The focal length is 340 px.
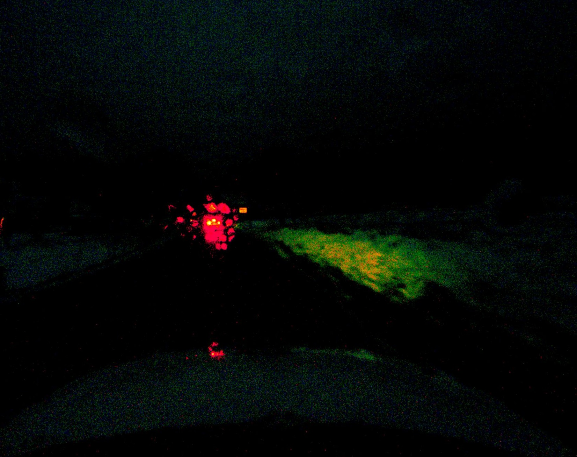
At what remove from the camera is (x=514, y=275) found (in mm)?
4614

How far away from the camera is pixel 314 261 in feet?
35.2

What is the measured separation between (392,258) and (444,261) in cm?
151

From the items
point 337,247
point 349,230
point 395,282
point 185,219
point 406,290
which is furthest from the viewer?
point 185,219

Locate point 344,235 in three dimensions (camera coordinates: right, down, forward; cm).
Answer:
(207, 26, 1291)

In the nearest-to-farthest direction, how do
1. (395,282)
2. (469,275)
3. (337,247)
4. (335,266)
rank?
(469,275)
(395,282)
(335,266)
(337,247)

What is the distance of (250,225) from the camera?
4068 cm

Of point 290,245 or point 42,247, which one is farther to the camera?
point 42,247

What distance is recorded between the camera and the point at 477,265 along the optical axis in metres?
5.27

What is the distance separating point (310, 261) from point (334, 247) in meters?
0.97

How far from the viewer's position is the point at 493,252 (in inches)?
217

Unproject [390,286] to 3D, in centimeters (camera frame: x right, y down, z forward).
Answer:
(174, 98, 606)

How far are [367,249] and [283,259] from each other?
4533mm

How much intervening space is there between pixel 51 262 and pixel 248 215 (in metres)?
20.8

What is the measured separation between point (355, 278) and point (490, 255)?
2.65 meters

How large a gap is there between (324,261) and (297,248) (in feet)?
14.3

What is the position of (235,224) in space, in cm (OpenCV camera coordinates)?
(-646, -49, 4100)

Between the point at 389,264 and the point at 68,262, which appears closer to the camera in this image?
the point at 389,264

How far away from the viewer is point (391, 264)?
707 cm

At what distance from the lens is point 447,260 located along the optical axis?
19.7ft

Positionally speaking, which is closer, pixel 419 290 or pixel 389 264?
pixel 419 290

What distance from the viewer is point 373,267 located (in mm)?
7436

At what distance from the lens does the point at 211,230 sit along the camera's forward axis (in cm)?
4350
